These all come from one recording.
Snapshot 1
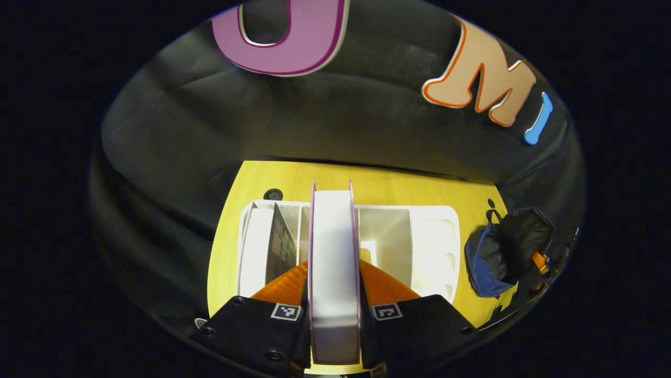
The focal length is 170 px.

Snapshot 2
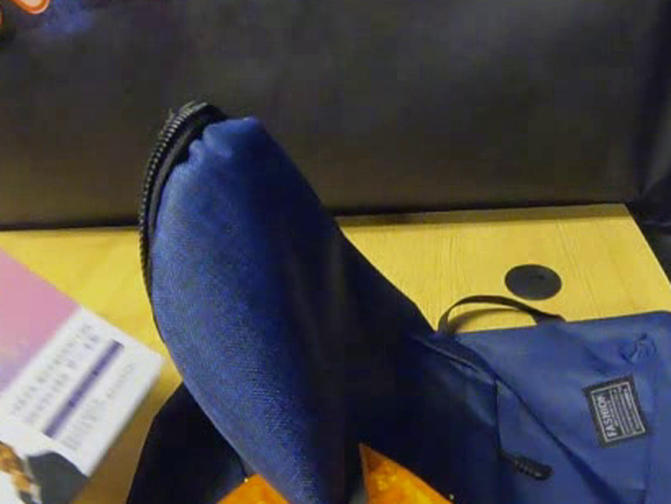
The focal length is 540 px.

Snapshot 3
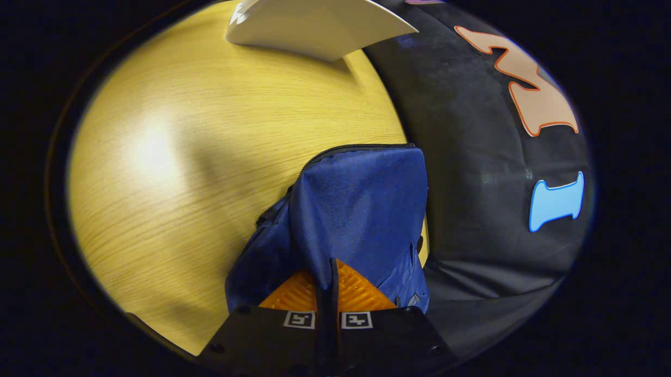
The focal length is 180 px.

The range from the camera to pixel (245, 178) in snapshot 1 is 46.5 centimetres.
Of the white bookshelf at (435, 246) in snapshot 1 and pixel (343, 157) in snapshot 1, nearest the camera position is the white bookshelf at (435, 246) in snapshot 1.
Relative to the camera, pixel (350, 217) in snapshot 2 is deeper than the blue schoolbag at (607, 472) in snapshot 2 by 32.9 centimetres.
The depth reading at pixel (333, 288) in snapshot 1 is 9.0 centimetres.
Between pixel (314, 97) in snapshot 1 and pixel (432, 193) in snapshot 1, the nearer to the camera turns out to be pixel (314, 97) in snapshot 1.
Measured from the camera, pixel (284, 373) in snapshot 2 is 11.2 centimetres away.
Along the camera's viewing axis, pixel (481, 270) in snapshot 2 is 48.7 centimetres out.
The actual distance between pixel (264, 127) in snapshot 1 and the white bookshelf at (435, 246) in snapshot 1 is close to 44.9 centimetres.
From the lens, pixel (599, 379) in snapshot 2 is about 30.4 centimetres away.
